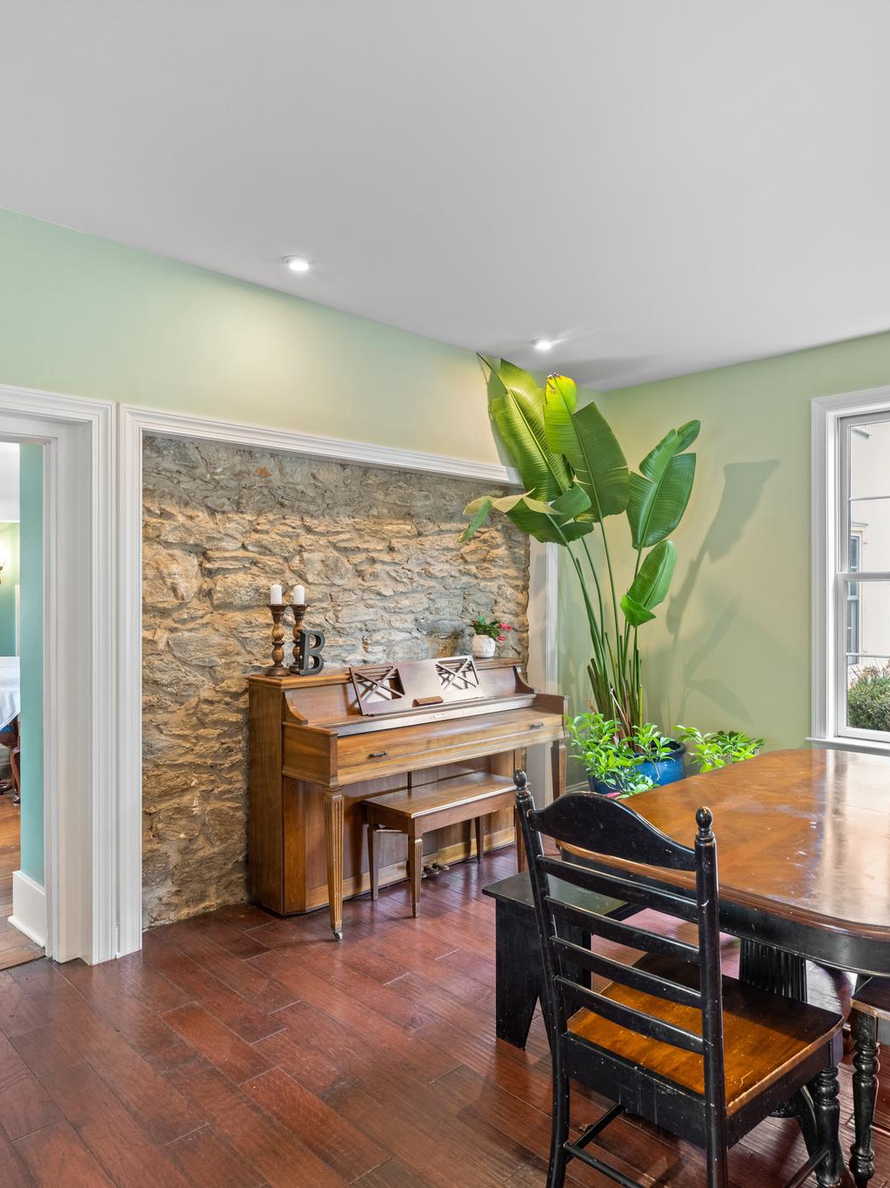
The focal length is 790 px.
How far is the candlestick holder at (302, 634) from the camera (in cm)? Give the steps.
Edges: (305, 603), (305, 675)
Physical size ≈ 33.6 cm
Size in the image = 675 − 603 = 72 px
Distance = focal length × physical size / size in the image = 790 × 33.6 / 72 = 368.7 cm
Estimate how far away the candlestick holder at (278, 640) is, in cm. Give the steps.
Edges: (276, 603), (276, 676)
Physical size ≈ 33.4 cm
Size in the image = 676 − 603 = 73 px
Distance = focal length × physical size / size in the image = 790 × 33.4 / 73 = 361.5 cm
